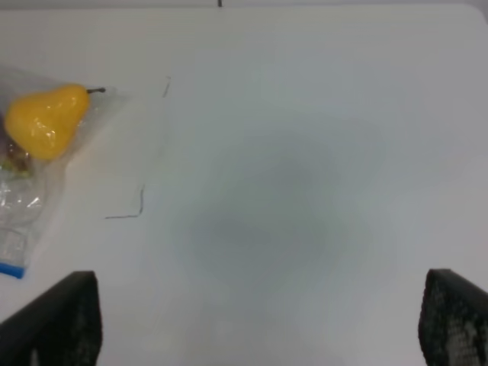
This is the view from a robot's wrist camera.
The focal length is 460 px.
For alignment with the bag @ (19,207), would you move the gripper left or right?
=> left
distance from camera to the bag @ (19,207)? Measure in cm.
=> 48.6 cm
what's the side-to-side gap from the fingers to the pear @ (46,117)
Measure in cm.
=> left by 21.2 cm
